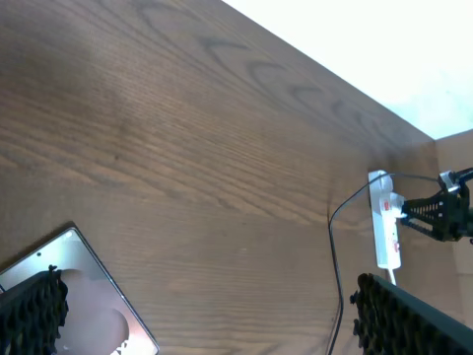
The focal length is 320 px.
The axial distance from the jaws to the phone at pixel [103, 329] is 5.8 in.
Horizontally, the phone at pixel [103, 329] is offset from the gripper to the left.
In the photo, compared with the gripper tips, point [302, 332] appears lower.
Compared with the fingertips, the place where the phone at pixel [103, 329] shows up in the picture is lower.
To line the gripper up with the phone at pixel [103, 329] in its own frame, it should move 4.4 in to the left and 8.0 in down.
